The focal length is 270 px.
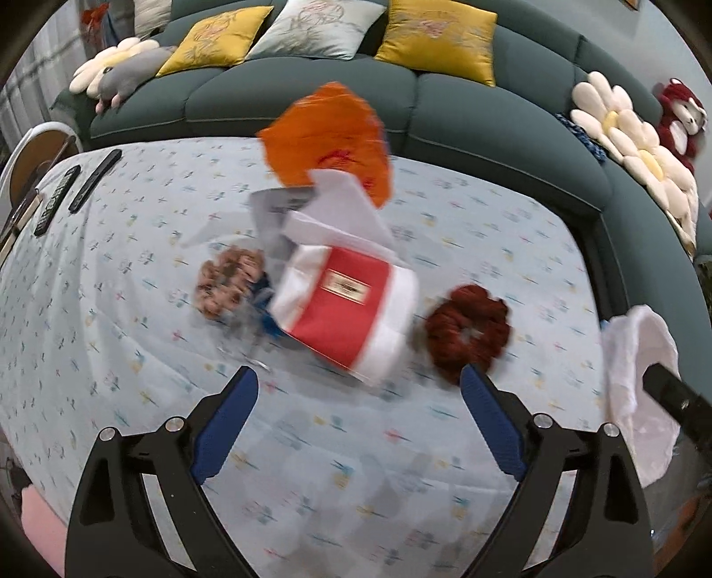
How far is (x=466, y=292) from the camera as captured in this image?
21.5 cm

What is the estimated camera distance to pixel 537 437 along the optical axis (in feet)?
0.199

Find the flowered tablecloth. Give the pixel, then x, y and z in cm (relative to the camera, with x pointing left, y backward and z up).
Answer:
(134, 356), at (20.0, -18.0, -6.1)

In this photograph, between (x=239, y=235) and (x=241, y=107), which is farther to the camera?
(x=241, y=107)

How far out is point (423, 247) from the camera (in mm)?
264

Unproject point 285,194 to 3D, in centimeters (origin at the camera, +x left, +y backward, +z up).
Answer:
(5.6, -19.9, 7.4)

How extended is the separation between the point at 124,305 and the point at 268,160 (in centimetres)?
20.3

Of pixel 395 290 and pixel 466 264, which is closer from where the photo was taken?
pixel 395 290

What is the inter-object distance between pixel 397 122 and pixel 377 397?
658 mm

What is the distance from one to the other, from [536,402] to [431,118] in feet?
2.167

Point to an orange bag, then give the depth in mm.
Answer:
[329,138], 179 mm

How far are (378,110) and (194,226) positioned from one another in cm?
56.1

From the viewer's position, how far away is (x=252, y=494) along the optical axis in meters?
0.145

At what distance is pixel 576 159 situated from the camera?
561 mm

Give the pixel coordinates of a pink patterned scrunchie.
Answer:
[227,285]

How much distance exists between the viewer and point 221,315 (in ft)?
0.695

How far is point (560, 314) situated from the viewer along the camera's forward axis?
23.9 cm

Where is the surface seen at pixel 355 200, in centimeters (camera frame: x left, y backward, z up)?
(0.1, -18.9, 6.3)

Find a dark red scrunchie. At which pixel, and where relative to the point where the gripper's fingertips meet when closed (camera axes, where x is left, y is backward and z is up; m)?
[467,329], offset (-0.088, -0.073, 0.002)

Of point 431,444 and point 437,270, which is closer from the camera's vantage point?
point 431,444

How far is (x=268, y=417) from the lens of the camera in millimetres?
177
